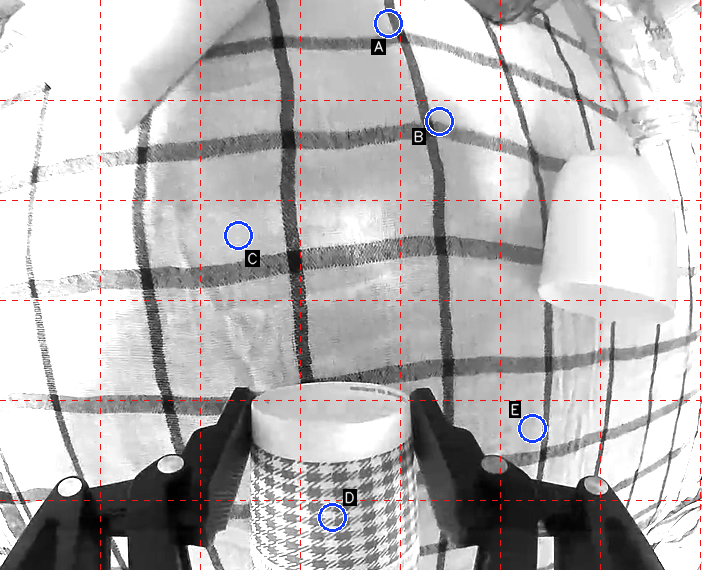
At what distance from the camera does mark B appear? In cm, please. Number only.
15
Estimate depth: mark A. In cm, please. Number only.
14
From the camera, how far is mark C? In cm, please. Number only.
13
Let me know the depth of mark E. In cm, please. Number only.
16
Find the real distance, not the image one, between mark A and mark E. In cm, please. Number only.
22
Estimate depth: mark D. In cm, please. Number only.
8
